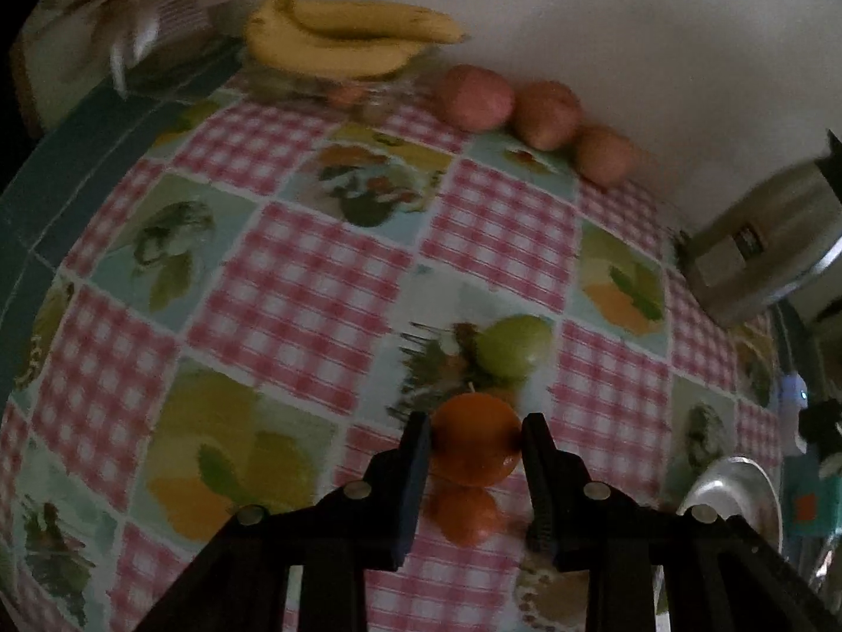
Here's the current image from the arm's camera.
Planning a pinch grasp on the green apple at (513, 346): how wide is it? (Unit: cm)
4.7 cm
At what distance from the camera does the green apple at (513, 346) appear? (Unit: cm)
21.7 cm
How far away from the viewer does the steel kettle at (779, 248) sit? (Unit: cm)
26.0 cm
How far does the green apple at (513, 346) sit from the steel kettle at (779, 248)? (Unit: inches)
11.8 in
